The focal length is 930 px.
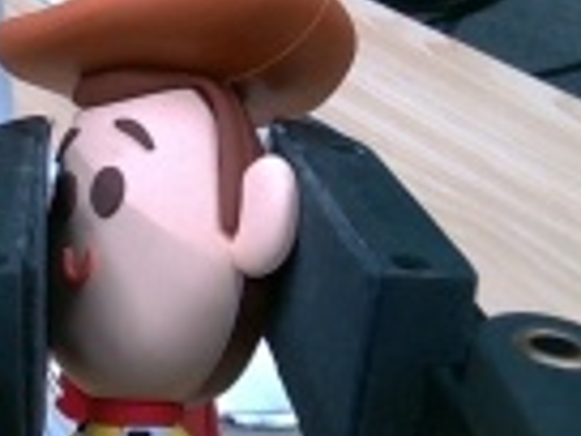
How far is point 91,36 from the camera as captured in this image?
92mm

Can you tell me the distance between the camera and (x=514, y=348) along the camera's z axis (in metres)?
0.073

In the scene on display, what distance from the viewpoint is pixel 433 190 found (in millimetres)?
456

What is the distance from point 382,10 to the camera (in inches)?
21.99

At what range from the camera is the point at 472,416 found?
7.3 cm

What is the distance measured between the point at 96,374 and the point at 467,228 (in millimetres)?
362

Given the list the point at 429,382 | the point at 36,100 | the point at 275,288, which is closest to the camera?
the point at 429,382

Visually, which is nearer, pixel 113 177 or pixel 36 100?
pixel 113 177

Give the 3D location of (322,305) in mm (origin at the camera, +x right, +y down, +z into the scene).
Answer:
(2, 8, 85)

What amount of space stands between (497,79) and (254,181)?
44.5cm

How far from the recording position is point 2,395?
73 mm

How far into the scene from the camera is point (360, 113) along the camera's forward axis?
493 mm

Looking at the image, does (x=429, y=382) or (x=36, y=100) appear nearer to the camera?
(x=429, y=382)

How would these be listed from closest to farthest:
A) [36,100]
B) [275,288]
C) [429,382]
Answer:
[429,382]
[275,288]
[36,100]

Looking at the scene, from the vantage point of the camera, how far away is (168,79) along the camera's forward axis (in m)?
0.098

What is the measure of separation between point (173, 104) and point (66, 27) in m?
0.014

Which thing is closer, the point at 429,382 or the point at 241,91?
the point at 429,382

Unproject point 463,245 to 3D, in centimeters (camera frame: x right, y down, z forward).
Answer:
(7.2, 1.1, 43.2)

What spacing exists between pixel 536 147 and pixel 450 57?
0.255 ft

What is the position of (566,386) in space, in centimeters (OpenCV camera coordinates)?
(1.8, 1.1, 7.0)

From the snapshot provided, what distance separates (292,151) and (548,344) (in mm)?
33

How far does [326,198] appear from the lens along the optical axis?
8.6 cm

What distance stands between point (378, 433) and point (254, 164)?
3.0 centimetres
